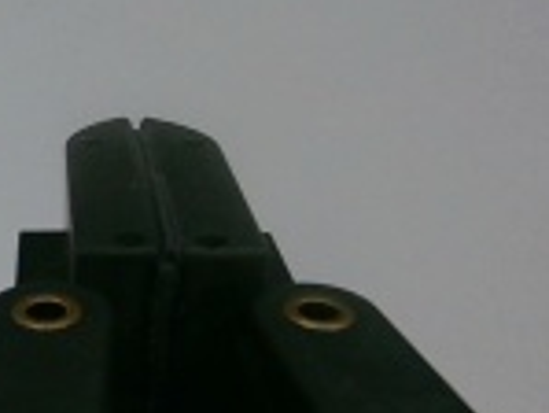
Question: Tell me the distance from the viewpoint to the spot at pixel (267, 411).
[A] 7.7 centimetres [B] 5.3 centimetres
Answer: A

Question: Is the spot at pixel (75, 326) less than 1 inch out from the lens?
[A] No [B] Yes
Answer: A

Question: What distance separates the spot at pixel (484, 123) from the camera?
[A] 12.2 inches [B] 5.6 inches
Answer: A

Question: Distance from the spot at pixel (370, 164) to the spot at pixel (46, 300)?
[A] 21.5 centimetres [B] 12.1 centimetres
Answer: A

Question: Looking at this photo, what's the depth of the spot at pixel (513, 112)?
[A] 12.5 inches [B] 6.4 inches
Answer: A

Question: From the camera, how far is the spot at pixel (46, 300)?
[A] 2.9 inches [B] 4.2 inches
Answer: A

